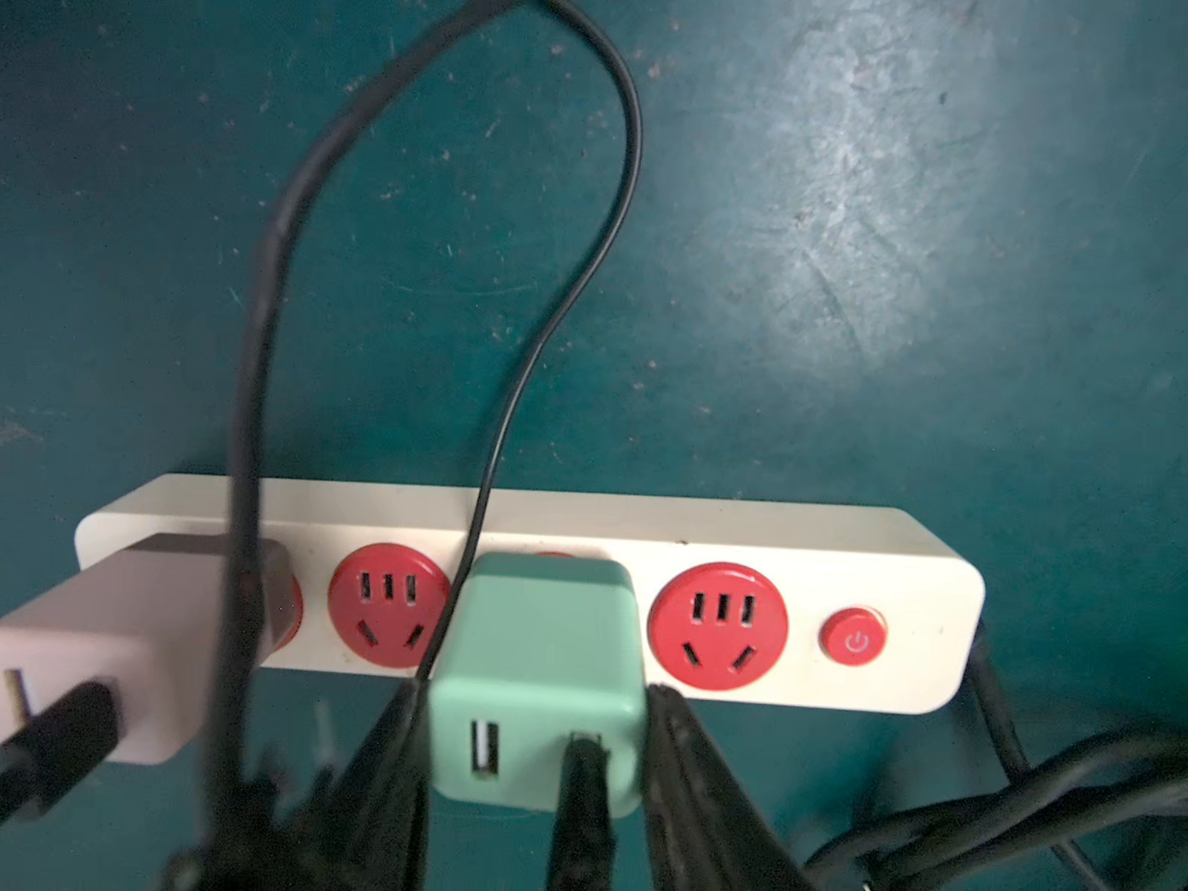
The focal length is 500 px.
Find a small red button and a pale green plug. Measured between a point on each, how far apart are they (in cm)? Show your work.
Small red button: pixel (852, 635), depth ≈ 12.7 cm
Pale green plug: pixel (540, 681), depth ≈ 8.9 cm
Offset in the image plane ≈ 8.0 cm
Depth offset = 12.7 - 8.9 = 3.8 cm
Straight-line distance = √(offset in the image plane² + depth offset²) = √(8.0² + 3.8²) = 8.9 cm
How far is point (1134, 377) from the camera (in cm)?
13.2
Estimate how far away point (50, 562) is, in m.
0.17
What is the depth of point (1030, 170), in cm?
11.7
